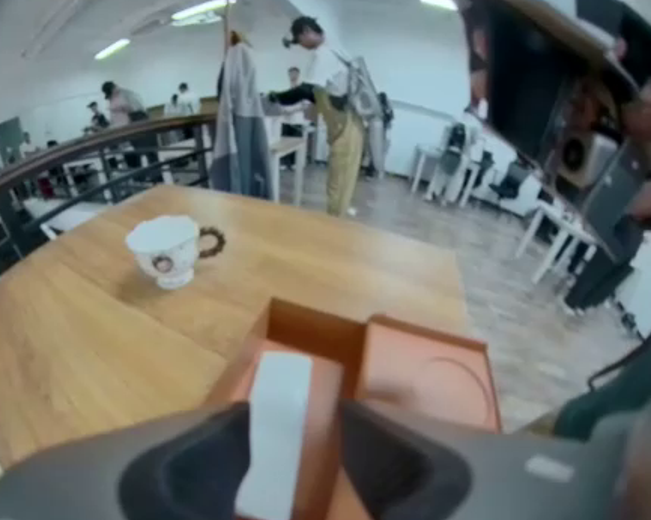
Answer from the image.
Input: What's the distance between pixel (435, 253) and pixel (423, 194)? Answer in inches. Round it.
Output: 135 in
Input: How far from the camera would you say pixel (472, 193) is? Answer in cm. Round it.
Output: 357 cm
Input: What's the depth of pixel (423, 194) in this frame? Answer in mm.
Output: 3535 mm
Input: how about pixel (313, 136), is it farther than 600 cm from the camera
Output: no
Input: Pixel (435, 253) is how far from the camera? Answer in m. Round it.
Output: 0.52 m
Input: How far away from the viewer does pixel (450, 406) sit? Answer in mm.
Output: 165 mm
